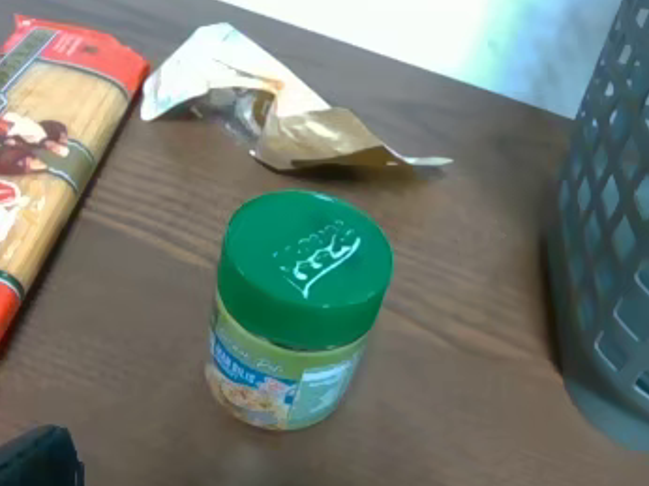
Straight-line distance from the fingertips of the gripper to the green-lidded jar: at most 12 inches?
yes
would the pale wrapper travel farther from the camera or closer to it on its way to the green-lidded jar?
closer
is the pale wrapper to the right of the robot's gripper?
no
On screen, must the pale wrapper move down or up to reach the green-lidded jar?
down
